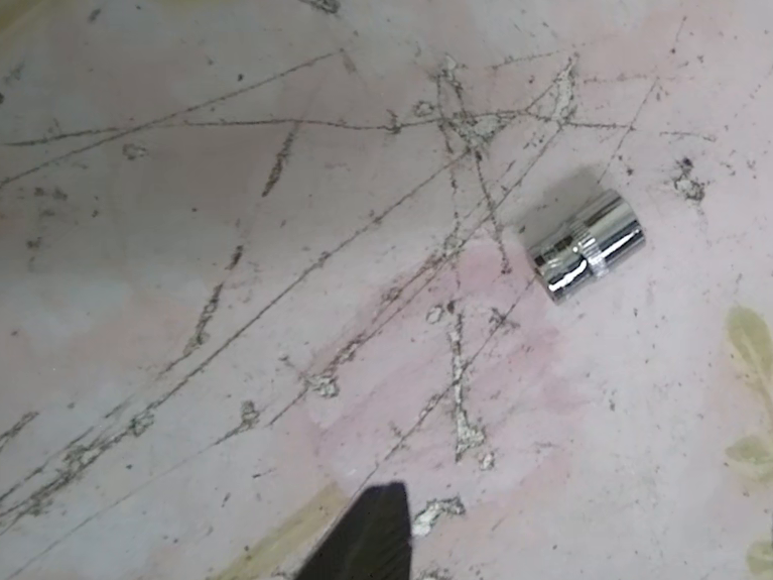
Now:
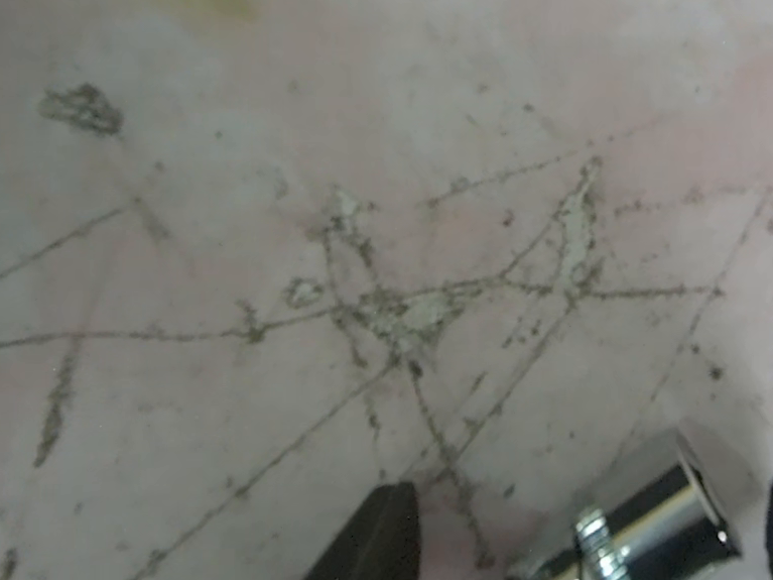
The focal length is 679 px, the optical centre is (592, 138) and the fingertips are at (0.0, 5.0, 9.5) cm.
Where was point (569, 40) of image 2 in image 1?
out of view
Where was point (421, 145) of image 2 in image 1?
[491, 37]
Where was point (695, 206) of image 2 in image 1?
[622, 83]
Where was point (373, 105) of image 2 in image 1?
[469, 14]
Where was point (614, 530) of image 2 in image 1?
[591, 224]
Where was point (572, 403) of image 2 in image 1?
[557, 181]
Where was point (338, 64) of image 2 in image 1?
out of view
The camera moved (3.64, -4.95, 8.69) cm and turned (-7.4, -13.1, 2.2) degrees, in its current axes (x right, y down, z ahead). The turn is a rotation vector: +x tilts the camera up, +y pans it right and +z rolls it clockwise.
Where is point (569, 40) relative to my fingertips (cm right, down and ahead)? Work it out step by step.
Same point in image 1: out of view, so can't triangulate
Estimated depth ≈ 9.3 cm
Right of the camera = (x - centre x) · depth / focal length = (569 - 592) · 9.3 / 679 = -0.3 cm
Down from the camera = (y - centre y) · depth / focal length = (40 - 138) · 9.3 / 679 = -1.3 cm
Offset = (right, down, depth) - fingertips = (-0.3, -1.3, 9.3) - (0.0, 5.0, 9.5) = (-0.3, -6.3, -0.2) cm
If I closed now, would that point be between the fingertips? no
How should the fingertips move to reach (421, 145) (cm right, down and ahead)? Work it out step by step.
Same point in image 1: (491, 37)
Lens distortion: small
With the camera's turn undone = (491, 37) rotated by (7.4, 13.1, -2.2) degrees = (641, -53)
Parallax in x = 641 - 421 = 220 px
Pixels from centre = 641 - 592 = 49 px
Depth = (focal length · move right - pixels from centre · move ahead) / parallax = (679 · 3.64 - 49 · 8.69) / 220 = (2471.56 - 425.81) / 220 = 2045.75 / 220 = 9.3 cm
Right of the camera = (x - centre x) · depth / focal length = (421 - 592) · 9.3 / 679 = -2.3 cm
Down from the camera = (y - centre y) · depth / focal length = (145 - 138) · 9.3 / 679 = 0.1 cm
Offset = (right, down, depth) - fingertips = (-2.3, 0.1, 9.3) - (0.0, 5.0, 9.5) = (-2.3, -4.9, -0.2) cm
If I closed now, would that point be between the fingertips? no
